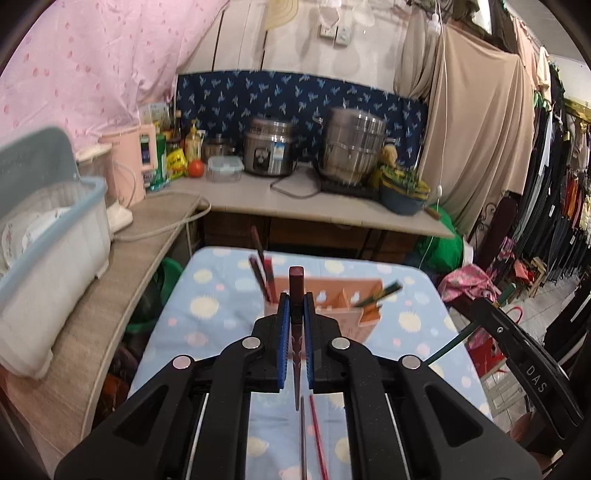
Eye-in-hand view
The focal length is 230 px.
point x=457, y=240 depth estimate - 1028 mm
distance from camera to the maroon chopstick near x=296, y=292 - 112 mm
extra depth of point x=455, y=176 over point x=178, y=62 - 330 mm
point x=237, y=288 depth from viewpoint - 485 mm
distance from camera to point x=193, y=235 - 836 mm
point x=180, y=215 camera depth - 577 mm
